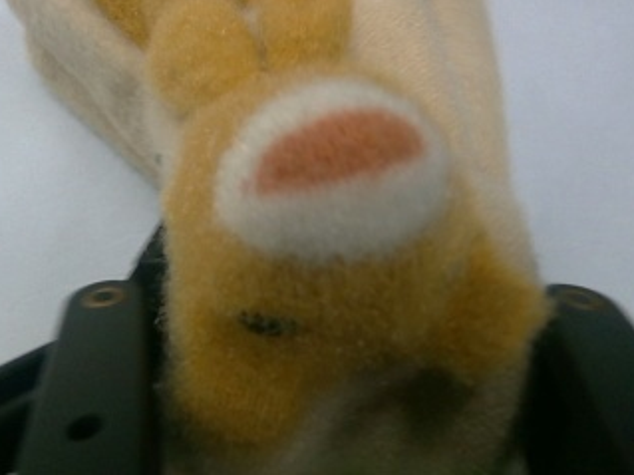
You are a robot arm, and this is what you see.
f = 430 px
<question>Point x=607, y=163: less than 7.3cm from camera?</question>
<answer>no</answer>
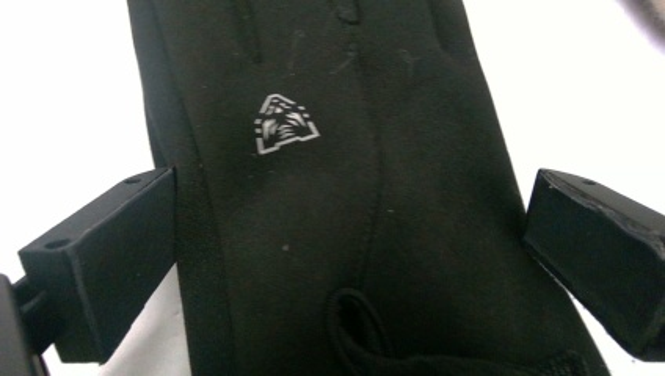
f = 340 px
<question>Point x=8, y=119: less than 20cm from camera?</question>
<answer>yes</answer>
